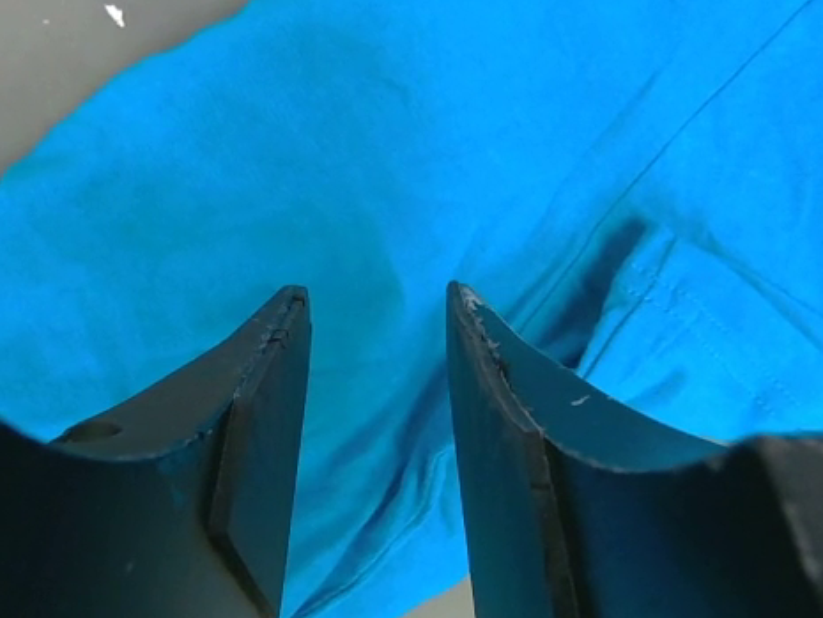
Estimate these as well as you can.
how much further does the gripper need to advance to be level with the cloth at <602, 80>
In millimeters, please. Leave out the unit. 62
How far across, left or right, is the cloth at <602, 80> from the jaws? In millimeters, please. right 59
